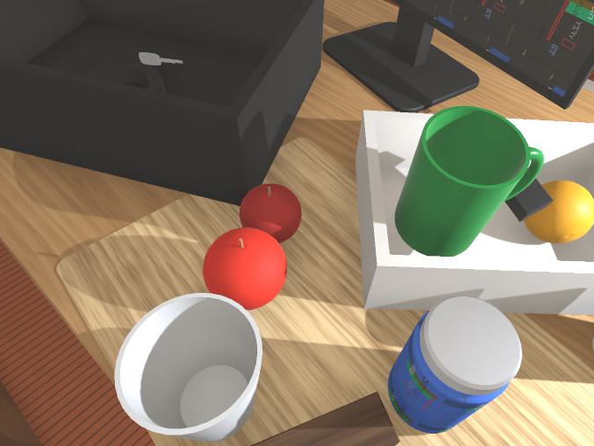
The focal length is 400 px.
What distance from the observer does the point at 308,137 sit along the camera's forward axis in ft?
1.70

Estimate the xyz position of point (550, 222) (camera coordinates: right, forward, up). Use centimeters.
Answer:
(25.0, 37.4, 0.0)

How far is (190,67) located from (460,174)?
1.413 ft

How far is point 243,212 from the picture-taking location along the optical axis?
0.39m

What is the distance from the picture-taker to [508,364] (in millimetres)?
222

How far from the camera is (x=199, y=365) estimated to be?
0.33 m

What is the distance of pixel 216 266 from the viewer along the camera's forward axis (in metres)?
0.33

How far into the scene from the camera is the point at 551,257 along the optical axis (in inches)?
15.73

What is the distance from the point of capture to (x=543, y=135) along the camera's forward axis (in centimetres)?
43.0

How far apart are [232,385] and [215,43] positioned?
517mm

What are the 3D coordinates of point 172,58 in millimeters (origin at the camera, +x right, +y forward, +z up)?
(-185, 620, 247)

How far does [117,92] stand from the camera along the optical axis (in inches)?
14.55

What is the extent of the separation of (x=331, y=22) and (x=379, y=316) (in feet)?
1.86

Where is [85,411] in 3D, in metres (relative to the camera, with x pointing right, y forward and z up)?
(-0.602, 1.199, -0.541)

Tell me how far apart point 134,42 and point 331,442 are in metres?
0.64

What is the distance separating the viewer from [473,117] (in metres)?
0.32
